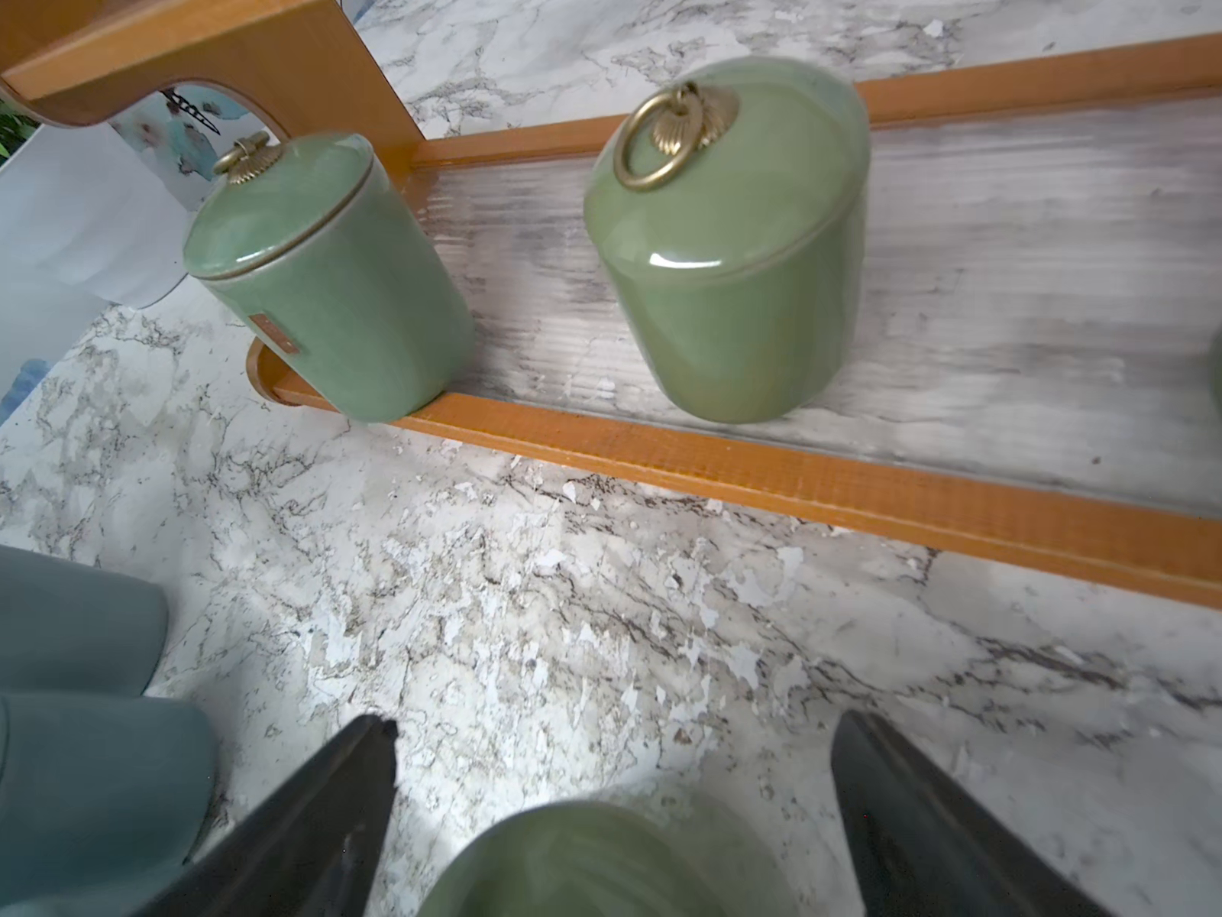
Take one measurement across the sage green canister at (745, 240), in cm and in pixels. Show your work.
Real size ≈ 7.2 cm
Opposite edges: (587, 228), (862, 249)
Apparent size = √((862 − 587)² + (249 − 228)²) = 276 px
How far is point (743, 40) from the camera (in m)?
0.302
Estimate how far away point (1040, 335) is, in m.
0.174
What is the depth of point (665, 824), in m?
0.156
